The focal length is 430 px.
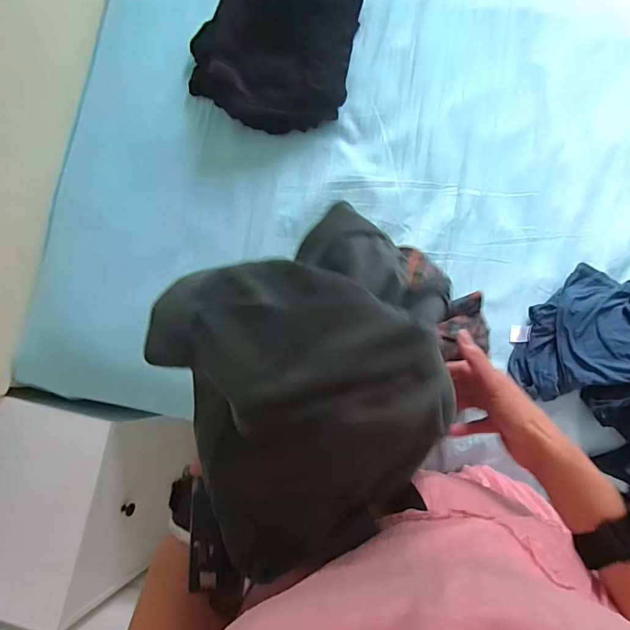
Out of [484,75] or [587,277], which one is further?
[484,75]

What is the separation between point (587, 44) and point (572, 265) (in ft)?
1.394

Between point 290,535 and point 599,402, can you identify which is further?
point 599,402

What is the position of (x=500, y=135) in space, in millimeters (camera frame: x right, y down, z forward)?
(343, -330, 763)

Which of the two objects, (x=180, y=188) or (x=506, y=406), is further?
(x=180, y=188)

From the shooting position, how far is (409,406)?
0.234m

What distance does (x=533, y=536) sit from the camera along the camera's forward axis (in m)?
0.305

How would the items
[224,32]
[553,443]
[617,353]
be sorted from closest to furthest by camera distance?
[553,443] < [617,353] < [224,32]

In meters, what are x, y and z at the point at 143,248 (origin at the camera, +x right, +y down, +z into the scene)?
(-0.321, -0.125, 0.853)

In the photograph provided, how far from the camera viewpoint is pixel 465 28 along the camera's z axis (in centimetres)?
80.5

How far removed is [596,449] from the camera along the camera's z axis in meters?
0.644

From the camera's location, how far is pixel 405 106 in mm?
804

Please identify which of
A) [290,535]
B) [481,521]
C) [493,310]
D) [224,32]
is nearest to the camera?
[290,535]

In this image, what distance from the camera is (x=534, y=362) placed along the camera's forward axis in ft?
2.217

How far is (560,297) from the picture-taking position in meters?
0.677

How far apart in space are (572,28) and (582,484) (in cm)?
85.3

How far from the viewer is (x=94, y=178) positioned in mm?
890

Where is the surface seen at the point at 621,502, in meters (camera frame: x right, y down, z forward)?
(0.229, 0.140, 0.299)

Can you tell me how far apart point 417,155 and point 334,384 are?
26.70 inches

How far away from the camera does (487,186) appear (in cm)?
75.4

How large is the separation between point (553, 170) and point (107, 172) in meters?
0.839

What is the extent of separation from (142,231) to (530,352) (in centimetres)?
74.2

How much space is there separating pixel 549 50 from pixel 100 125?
0.883m
